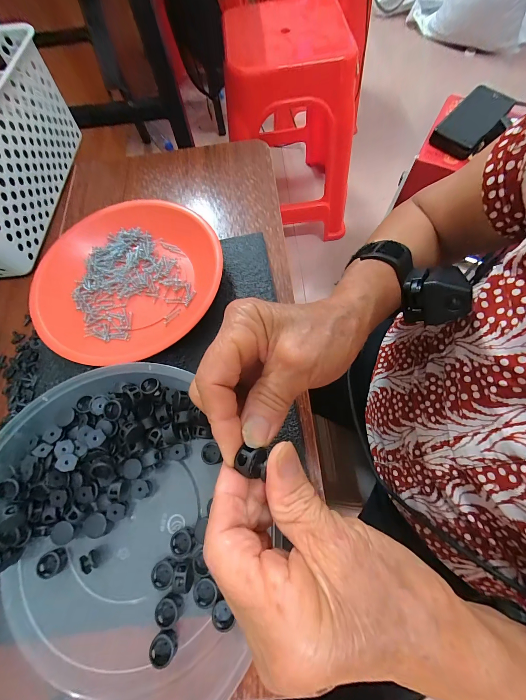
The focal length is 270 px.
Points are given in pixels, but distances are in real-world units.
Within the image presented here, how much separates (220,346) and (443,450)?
0.23 m

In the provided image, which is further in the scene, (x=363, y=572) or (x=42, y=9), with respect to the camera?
(x=42, y=9)

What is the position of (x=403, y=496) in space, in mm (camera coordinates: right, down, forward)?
(145, 151, 282)

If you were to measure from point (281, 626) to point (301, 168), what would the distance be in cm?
124.4

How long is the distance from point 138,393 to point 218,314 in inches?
4.31

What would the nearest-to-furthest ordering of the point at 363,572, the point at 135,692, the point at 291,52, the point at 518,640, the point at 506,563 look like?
the point at 363,572
the point at 518,640
the point at 135,692
the point at 506,563
the point at 291,52

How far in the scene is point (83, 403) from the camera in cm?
24.3

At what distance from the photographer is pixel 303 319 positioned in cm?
14.9

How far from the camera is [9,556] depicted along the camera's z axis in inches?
8.03

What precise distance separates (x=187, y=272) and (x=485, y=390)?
293 millimetres

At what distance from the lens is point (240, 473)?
0.469 ft

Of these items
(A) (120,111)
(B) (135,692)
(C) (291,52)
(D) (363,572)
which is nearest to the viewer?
(D) (363,572)

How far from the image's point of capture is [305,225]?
0.89 m

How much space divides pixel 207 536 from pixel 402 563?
8.1 centimetres

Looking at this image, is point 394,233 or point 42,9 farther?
point 42,9

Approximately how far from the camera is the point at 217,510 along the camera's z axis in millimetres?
126

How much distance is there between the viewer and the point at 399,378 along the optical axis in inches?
11.77

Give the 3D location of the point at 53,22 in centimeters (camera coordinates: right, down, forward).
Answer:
(-54.9, -85.7, 71.5)

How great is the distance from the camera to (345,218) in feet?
3.50

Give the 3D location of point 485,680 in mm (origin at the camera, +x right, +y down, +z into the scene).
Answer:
(85, 126, 104)

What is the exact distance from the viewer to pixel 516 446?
18.5cm

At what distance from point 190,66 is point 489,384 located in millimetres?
1371

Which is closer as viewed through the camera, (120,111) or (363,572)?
(363,572)
